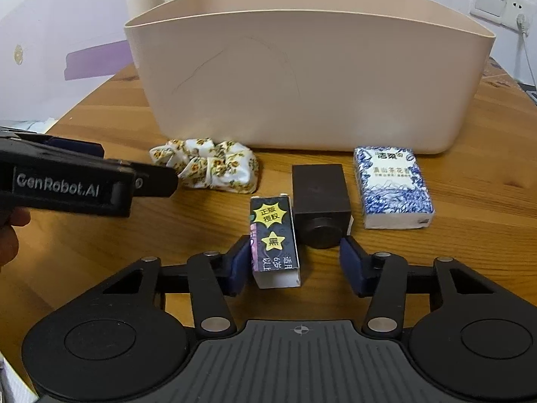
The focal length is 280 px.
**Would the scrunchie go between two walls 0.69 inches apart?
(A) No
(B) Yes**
(A)

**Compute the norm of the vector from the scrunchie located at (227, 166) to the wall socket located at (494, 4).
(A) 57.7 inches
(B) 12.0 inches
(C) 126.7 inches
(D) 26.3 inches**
(D)

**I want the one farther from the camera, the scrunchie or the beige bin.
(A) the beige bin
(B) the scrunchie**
(B)

